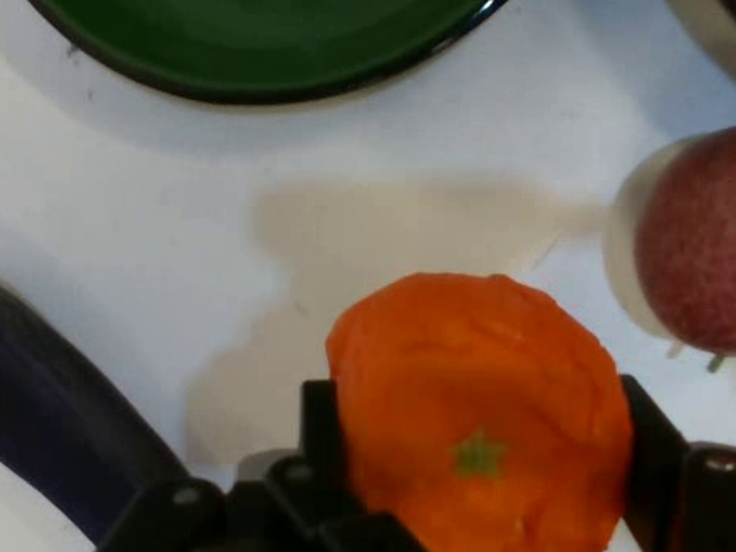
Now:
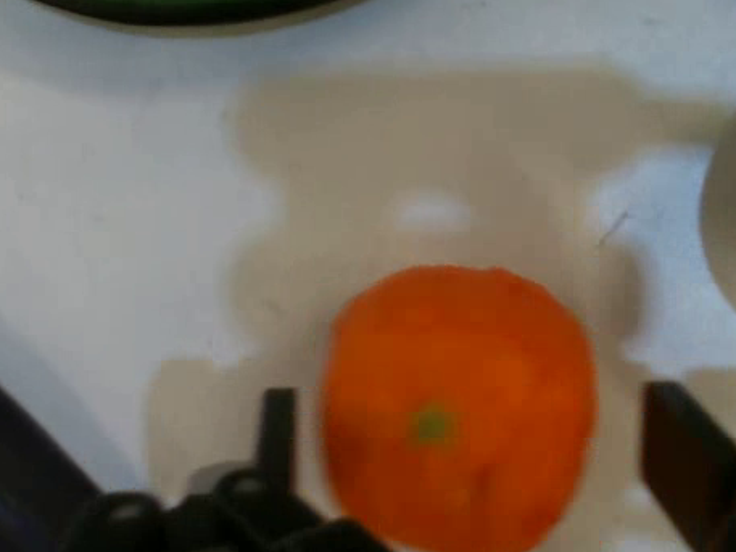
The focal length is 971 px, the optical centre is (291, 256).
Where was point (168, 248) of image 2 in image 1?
[222, 264]
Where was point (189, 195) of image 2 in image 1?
[240, 226]
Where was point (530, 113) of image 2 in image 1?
[486, 176]
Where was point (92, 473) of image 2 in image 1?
[157, 431]
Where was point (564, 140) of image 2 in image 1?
[509, 196]
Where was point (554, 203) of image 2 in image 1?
[502, 240]
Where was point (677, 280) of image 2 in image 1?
[586, 298]
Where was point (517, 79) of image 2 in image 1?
[478, 152]
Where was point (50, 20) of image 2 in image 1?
[146, 97]
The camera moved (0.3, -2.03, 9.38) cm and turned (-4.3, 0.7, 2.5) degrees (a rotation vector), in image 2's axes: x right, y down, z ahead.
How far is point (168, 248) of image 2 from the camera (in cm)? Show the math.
Match in image 1: (222, 264)
Lens distortion: small
With the camera's turn undone = (222, 264) rotated by (4.3, -0.7, -2.5) degrees = (209, 194)
Parallax in y = 194 − 248 = -54 px
Pixels from centre = 194 − 256 = -62 px
Depth = (focal length × move down − pixels from centre × move ahead) ÷ parallax = (971 × (-2.03) − (-62) × 9.38) ÷ (-54) = (-1971.13 − (-581.56)) ÷ (-54) = -1389.57 ÷ (-54) = 25.7 cm
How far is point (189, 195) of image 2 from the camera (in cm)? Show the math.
Match in image 1: (240, 226)
Lens distortion: small
With the camera's turn undone = (240, 226) rotated by (4.3, -0.7, -2.5) degrees = (225, 155)
Parallax in y = 155 − 195 = -40 px
Pixels from centre = 155 − 256 = -101 px
Depth = (focal length × move down − pixels from centre × move ahead) ÷ parallax = (971 × (-2.03) − (-101) × 9.38) ÷ (-40) = (-1971.13 − (-947.38)) ÷ (-40) = -1023.75 ÷ (-40) = 25.6 cm
